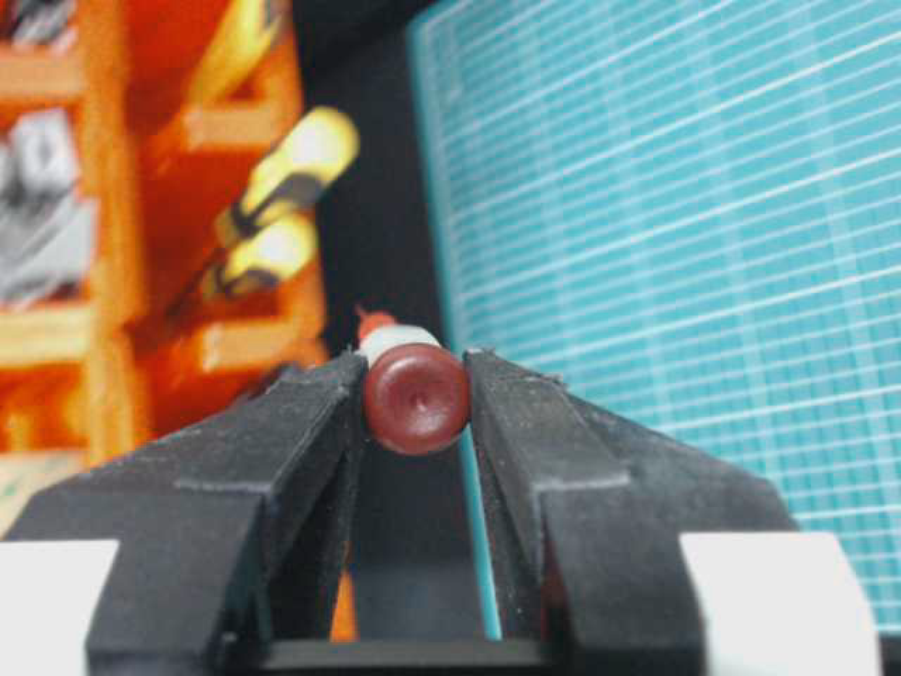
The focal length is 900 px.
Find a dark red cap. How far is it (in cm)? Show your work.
Location: (417, 383)
Opposite edges: (416, 344), (416, 454)
Apparent span = 454 − 344 = 110 px
Actual span ≈ 1.8 cm
Distance = focal length × actual span ÷ apparent span = 900 × 1.8 ÷ 110 = 14.7 cm
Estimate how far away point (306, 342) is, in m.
0.42
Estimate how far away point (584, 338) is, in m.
0.49
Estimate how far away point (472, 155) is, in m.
0.56
